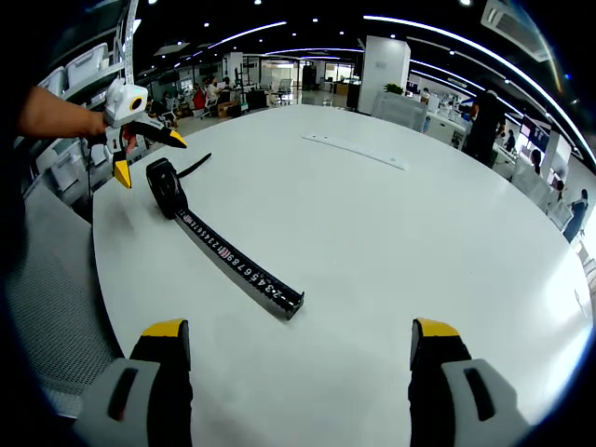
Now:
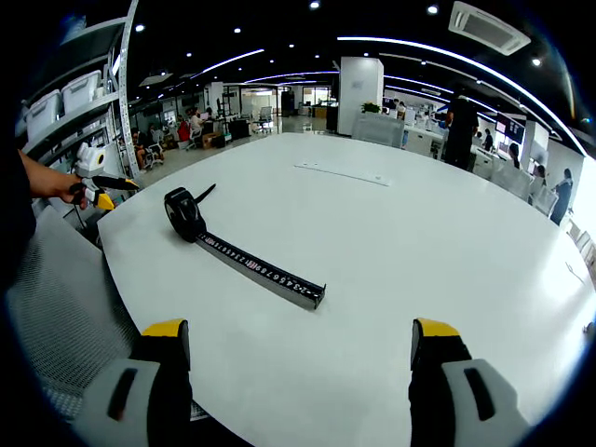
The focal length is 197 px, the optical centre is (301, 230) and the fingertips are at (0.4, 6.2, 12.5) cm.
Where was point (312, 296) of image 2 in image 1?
[286, 304]
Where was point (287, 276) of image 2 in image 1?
[260, 272]
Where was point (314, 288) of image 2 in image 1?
[290, 293]
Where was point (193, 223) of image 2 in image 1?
[173, 198]
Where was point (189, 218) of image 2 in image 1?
[168, 192]
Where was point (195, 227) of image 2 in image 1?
[175, 202]
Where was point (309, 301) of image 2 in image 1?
[281, 310]
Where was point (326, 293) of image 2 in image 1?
[304, 301]
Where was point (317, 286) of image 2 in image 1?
[294, 292]
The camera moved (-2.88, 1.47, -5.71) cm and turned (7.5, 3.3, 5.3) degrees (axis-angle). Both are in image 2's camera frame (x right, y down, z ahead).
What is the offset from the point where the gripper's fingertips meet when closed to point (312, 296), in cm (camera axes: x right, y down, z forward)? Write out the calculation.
Match in image 1: (286, 304)
Lens distortion: small
Without the rotation = (286, 304) rotated by (-7.5, -3.3, -5.3) degrees = (282, 337)
Shift in y = 337 − 296 = 41 px
Pixels from centre = 337 − 230 = 107 px
Depth = (focal length × move down − pixels from centre × move ahead) ÷ shift = (197 × 1.47 − 107 × (-5.71)) ÷ 41 = (289.59 − (-610.97)) ÷ 41 = 900.56 ÷ 41 = 22.0 cm
Right of the camera ≈ 1.2 cm
Down from the camera ≈ 7.6 cm
From the fingertips = (right, down, depth) − fingertips = (1.2, 7.6, 22.0) − (0.4, 6.2, 12.5) = (0.8, 1.4, 9.5) cm
Between the fingers? no
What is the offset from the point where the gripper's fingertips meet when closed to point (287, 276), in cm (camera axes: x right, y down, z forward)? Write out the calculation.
Match in image 1: (260, 272)
Lens distortion: small
Without the rotation = (260, 272) rotated by (-7.5, -3.3, -5.3) degrees = (252, 305)
Shift in x = 252 − 287 = -35 px
Pixels from centre = 252 − 301 = -49 px
Depth = (focal length × move right − pixels from centre × move ahead) ÷ shift = (197 × (-2.88) − (-49) × (-5.71)) ÷ (-35) = (-567.36 − 279.79) ÷ (-35) = -847.15 ÷ (-35) = 24.2 cm
Right of the camera = (x − centre x) × depth ÷ focal length = (287 − 301) × 24.2 ÷ 197 = -1.7 cm
Down from the camera = (y − centre y) × depth ÷ focal length = (276 − 230) × 24.2 ÷ 197 = 5.7 cm
From the fingertips = (right, down, depth) − fingertips = (-1.7, 5.7, 24.2) − (0.4, 6.2, 12.5) = (-2.1, -0.5, 11.7) cm
Between the fingers? no
